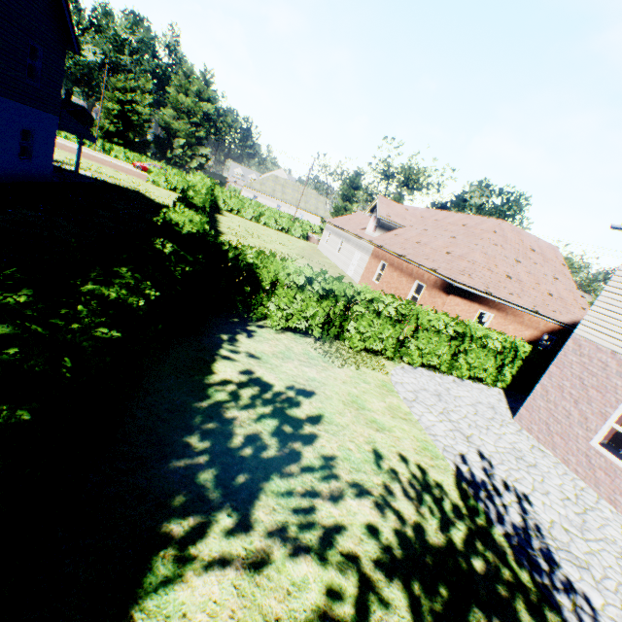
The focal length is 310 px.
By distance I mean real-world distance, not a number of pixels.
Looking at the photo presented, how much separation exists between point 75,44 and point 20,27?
355 centimetres

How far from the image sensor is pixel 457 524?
548 cm

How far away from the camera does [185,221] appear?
1008 centimetres

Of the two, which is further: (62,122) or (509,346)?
(62,122)

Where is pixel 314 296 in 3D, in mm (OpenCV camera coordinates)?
(112, -464, 10234)

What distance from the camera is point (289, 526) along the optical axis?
14.1 ft

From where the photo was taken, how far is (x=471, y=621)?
4035 millimetres

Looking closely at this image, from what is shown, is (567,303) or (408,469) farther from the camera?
(567,303)

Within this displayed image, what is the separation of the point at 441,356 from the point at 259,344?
284 inches

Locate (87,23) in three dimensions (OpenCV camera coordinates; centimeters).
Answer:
(-5101, -6568, 7112)

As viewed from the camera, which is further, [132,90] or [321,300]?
[132,90]

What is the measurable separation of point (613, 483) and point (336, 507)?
8257 millimetres

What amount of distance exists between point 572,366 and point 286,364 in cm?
889

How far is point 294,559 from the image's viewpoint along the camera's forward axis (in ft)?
12.9

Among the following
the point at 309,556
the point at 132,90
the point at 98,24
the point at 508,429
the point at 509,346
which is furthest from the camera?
the point at 98,24

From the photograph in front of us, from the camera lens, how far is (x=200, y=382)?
642 cm

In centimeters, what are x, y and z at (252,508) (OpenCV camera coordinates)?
(-82, 275, 432)

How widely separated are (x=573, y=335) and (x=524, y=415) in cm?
306

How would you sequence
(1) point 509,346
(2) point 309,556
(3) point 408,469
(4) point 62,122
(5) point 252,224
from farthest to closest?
1. (5) point 252,224
2. (4) point 62,122
3. (1) point 509,346
4. (3) point 408,469
5. (2) point 309,556

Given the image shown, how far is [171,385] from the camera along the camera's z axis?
6.01 meters

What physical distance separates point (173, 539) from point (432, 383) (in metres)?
9.72

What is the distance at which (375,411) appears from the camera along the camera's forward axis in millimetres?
7961

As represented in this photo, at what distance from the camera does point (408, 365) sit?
39.3ft
